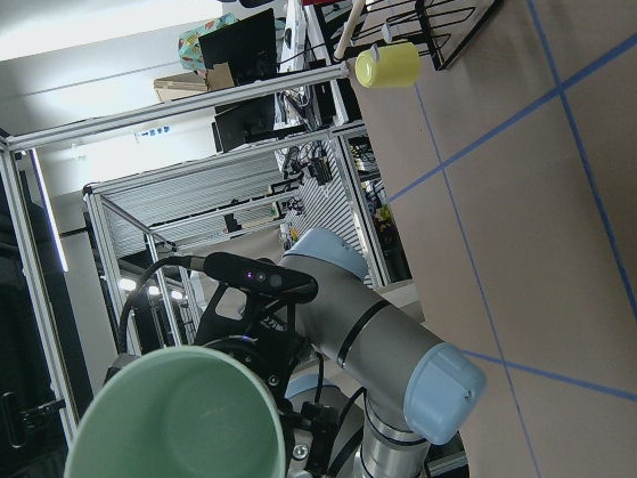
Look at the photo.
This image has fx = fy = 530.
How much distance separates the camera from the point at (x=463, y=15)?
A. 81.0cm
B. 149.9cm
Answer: A
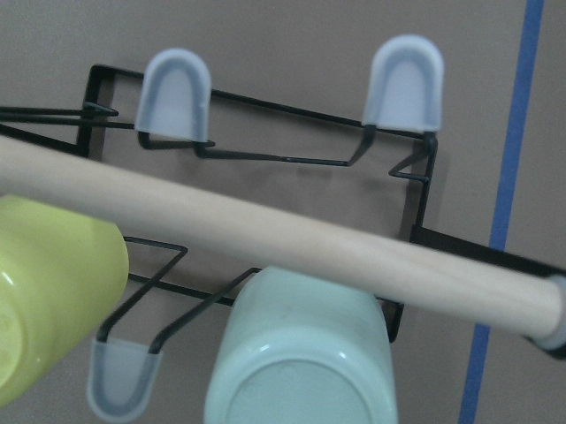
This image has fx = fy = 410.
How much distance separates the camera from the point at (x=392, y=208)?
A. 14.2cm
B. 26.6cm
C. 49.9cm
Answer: B
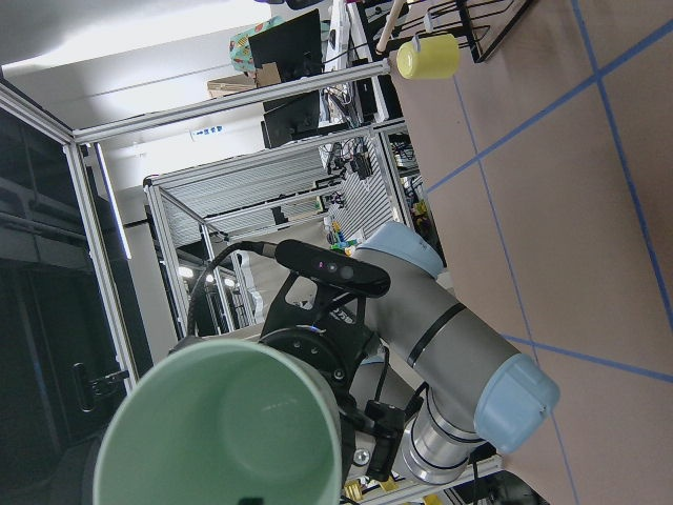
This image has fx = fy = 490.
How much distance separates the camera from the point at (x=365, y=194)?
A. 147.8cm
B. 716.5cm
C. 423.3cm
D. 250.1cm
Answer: D
